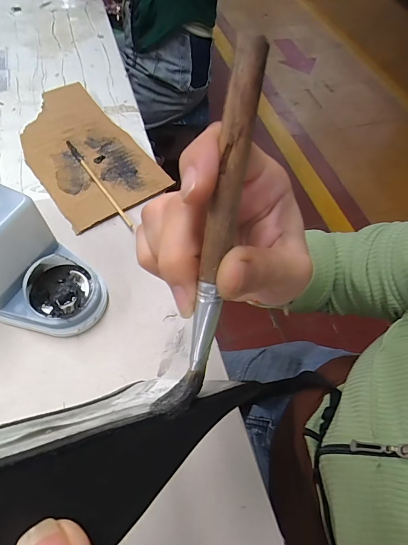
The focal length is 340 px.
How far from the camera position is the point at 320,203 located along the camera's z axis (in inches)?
63.30

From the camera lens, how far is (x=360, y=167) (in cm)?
179.2

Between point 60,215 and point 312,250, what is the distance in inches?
12.49

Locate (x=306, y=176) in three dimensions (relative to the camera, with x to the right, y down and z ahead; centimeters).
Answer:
(51.4, -48.0, 168.6)

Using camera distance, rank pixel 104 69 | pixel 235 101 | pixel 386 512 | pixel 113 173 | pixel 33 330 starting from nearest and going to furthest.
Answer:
1. pixel 235 101
2. pixel 386 512
3. pixel 33 330
4. pixel 113 173
5. pixel 104 69

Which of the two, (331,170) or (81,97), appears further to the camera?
(331,170)

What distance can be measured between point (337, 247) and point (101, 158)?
34.9 centimetres

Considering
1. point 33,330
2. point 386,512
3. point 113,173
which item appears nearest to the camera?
point 386,512

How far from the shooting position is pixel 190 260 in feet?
0.434

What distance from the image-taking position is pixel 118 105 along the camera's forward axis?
22.62 inches

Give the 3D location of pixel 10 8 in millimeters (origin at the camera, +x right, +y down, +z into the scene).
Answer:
(-424, -578, 736)

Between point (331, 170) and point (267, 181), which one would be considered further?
point (331, 170)

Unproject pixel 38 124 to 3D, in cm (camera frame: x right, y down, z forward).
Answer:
(-25.8, -23.0, 52.3)

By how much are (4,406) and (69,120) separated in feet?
1.394

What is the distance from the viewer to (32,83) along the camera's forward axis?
0.597 meters

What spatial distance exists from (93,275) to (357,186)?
170.8cm

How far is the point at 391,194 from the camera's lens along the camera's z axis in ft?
5.680

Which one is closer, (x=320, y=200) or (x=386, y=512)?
(x=386, y=512)

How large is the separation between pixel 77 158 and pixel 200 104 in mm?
613

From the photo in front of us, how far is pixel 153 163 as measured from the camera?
484mm

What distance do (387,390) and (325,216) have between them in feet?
4.677

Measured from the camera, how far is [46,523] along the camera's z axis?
0.086m

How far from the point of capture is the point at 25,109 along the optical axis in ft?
1.810
